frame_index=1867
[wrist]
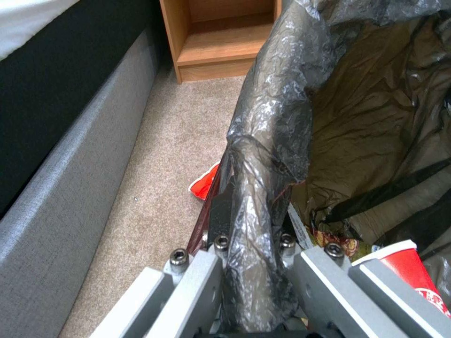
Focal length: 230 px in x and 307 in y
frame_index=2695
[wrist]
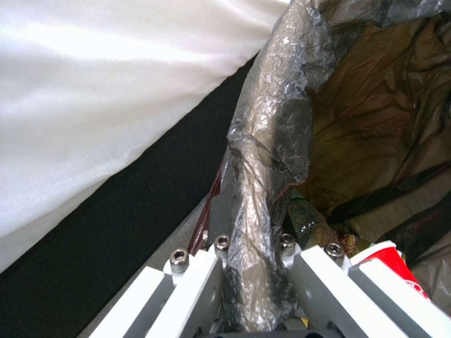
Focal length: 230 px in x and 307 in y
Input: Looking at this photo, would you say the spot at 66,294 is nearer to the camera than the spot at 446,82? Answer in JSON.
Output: {"estimate": false}
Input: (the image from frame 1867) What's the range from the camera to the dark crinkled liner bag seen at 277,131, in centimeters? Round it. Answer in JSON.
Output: {"estimate_cm": 12}
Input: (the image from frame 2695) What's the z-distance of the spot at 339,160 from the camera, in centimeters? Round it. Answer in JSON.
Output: {"estimate_cm": 26}
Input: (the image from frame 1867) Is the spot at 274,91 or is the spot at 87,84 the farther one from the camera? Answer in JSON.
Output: {"estimate": "spot at 87,84"}
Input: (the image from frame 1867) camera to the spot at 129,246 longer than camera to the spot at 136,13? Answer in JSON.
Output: {"estimate": false}
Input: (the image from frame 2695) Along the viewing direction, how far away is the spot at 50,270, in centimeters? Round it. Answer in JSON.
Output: {"estimate_cm": 29}
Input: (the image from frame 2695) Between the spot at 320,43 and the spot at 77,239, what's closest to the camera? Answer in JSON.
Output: {"estimate": "spot at 320,43"}
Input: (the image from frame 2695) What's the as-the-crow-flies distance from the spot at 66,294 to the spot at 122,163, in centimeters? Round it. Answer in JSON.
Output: {"estimate_cm": 16}
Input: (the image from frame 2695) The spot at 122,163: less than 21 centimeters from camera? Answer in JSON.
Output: {"estimate": false}
